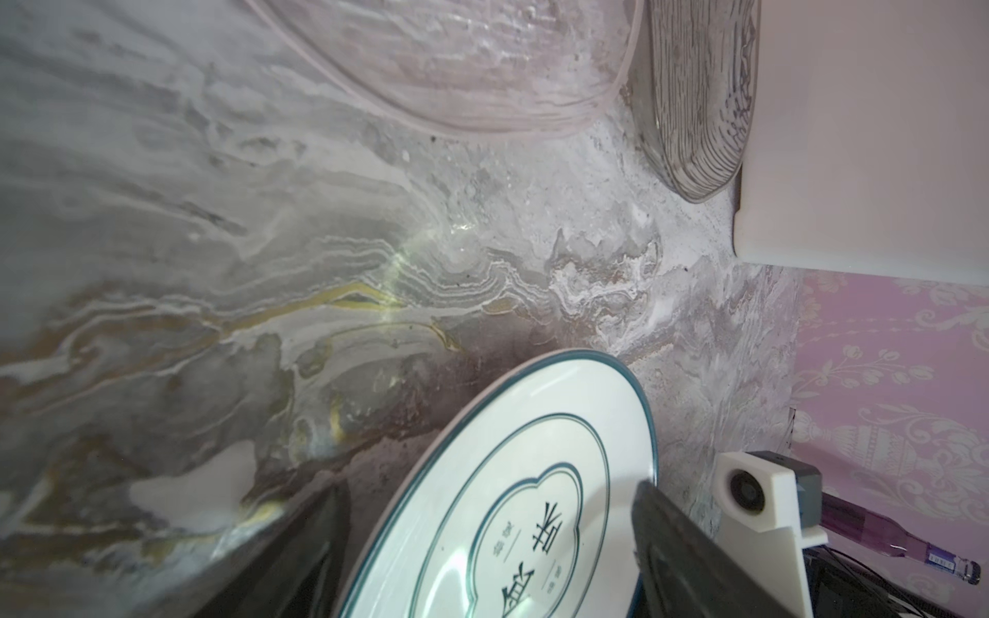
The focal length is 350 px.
Q1. From the tips of the fingers, how far forward along the approach axis is the lettered plate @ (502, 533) (mm)?
A1. Approximately 10 millimeters

Q2. Operator here: in the gripper camera, should I jog up or down to aim at the lettered plate?
A2. Down

Q3. Determine the left-right offset of the lettered plate from the fingertips. Give it in mm.
A3. Right 4 millimeters

